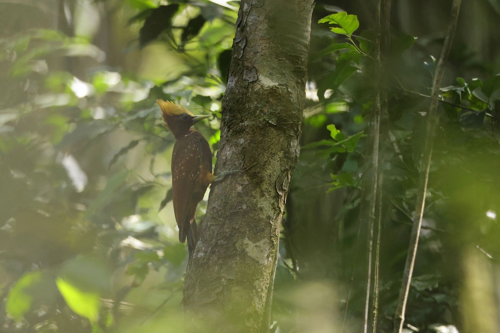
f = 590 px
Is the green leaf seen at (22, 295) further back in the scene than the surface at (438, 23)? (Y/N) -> N
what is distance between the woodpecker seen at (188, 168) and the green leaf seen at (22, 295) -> 0.298 m
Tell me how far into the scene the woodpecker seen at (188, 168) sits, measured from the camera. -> 0.880 m
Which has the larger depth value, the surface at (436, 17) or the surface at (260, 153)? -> the surface at (436, 17)
